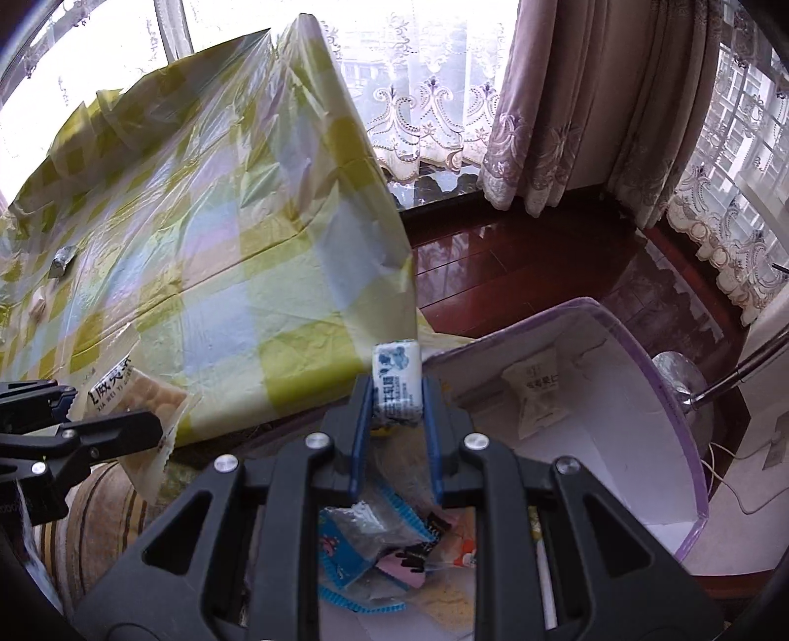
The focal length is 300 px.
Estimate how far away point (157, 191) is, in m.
0.29
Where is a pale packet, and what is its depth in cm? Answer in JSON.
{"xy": [534, 394], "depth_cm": 26.0}
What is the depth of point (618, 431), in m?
0.21
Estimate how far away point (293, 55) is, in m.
0.20
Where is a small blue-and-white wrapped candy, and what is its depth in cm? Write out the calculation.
Pixel: (397, 382)
Opposite edges: (372, 382), (422, 381)
Apparent size = sqrt((422 - 372)**2 + (382 - 381)**2) = 50 px
True size ~ 1.9 cm
Depth = focal length * true size / apparent size = 300 * 1.9 / 50 = 11.4 cm
